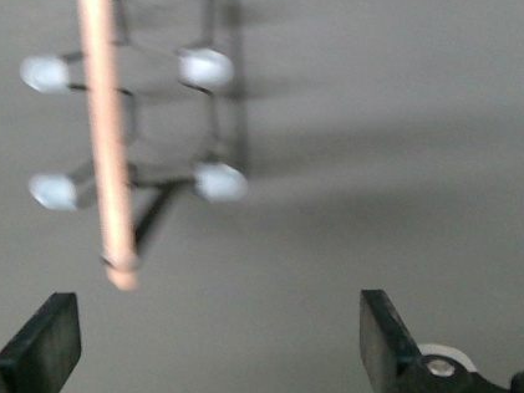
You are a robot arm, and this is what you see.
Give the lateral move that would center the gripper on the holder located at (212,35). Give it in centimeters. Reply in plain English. I'd say 2.5 centimeters to the left.
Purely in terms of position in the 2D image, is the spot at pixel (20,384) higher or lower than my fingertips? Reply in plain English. The spot at pixel (20,384) is lower in the 2D image.
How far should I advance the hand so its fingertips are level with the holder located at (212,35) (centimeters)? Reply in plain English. Roughly 27.9 centimeters ahead of the tips.
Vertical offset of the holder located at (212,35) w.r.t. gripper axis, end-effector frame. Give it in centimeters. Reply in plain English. A correction of 13.2 centimeters up.
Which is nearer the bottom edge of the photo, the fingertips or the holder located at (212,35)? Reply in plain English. The fingertips are nearer the bottom of the photo than the holder located at (212,35).
